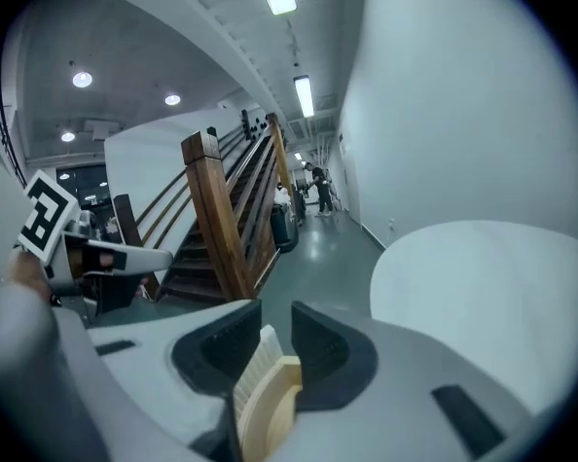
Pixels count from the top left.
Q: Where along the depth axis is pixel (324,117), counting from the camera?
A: 271.0 centimetres
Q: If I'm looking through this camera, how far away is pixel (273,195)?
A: 214.0 centimetres
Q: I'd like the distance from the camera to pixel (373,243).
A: 189.6 centimetres
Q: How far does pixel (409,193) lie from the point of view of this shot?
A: 92.7 centimetres
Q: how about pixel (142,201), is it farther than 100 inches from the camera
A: no
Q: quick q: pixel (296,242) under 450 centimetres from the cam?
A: yes
